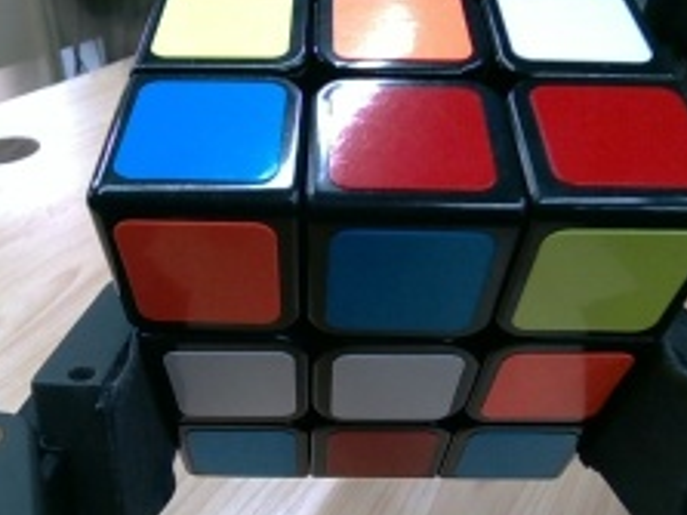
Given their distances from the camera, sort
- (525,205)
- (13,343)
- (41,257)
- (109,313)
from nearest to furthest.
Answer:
(525,205), (109,313), (13,343), (41,257)

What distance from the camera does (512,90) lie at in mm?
73

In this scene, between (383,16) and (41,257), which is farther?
(41,257)

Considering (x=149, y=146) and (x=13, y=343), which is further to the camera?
(x=13, y=343)

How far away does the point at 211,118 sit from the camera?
0.069 metres

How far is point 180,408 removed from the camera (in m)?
0.090

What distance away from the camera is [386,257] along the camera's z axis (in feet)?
0.226

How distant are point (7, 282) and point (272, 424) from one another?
0.911 feet

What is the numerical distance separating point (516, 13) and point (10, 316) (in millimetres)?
285

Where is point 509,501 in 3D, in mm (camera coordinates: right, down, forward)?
(56, 82, 223)

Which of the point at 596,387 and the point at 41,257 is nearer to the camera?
the point at 596,387

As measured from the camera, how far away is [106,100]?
0.554 metres

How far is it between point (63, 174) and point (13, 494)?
1.340 ft

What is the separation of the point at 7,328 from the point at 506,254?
0.922ft

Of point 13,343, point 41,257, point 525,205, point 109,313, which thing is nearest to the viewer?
point 525,205

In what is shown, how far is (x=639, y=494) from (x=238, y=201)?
64mm

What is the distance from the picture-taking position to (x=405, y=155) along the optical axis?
6.7cm

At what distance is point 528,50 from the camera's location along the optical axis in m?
0.077

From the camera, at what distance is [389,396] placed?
88 millimetres

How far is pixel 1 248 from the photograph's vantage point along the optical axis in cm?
35.0

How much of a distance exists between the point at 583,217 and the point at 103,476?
0.057 m

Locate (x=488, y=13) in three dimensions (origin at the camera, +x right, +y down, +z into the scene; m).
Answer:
(0.017, -0.028, 0.081)

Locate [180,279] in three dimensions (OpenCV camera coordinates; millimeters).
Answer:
(-18, 2, 72)
